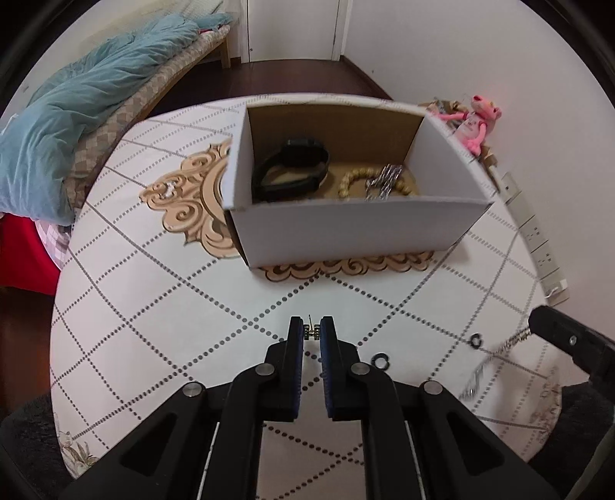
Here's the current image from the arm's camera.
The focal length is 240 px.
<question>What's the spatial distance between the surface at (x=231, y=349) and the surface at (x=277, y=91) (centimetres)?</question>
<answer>~157.0 centimetres</answer>
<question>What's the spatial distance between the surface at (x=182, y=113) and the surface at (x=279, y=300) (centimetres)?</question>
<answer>~34.8 centimetres</answer>
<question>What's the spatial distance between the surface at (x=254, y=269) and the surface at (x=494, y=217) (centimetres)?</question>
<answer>~28.3 centimetres</answer>
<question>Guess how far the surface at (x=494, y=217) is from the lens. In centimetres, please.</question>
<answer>The camera is 22.5 centimetres from the surface at (x=494, y=217).</answer>
